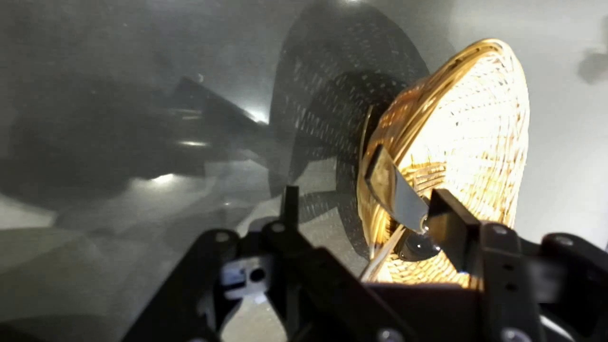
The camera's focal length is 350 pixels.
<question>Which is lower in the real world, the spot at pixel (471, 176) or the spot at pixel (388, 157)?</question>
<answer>The spot at pixel (471, 176).</answer>
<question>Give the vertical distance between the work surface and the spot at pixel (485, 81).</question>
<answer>5.0 cm.</answer>
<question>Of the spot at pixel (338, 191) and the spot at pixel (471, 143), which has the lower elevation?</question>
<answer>The spot at pixel (338, 191).</answer>
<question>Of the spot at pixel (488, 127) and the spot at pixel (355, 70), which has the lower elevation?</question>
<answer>The spot at pixel (355, 70).</answer>
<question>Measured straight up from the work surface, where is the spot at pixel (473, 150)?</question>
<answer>2.9 cm.</answer>
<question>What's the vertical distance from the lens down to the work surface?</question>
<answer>16.9 cm.</answer>
